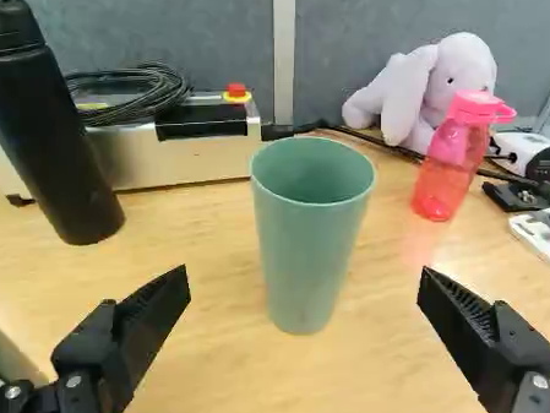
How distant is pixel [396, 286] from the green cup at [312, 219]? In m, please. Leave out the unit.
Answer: 0.199
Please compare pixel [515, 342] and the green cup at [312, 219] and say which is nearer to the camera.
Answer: pixel [515, 342]
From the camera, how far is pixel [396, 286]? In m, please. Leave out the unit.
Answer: 0.316
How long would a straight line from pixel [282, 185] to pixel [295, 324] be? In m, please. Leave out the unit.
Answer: 0.126
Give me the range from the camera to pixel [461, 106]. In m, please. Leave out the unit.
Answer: 0.315
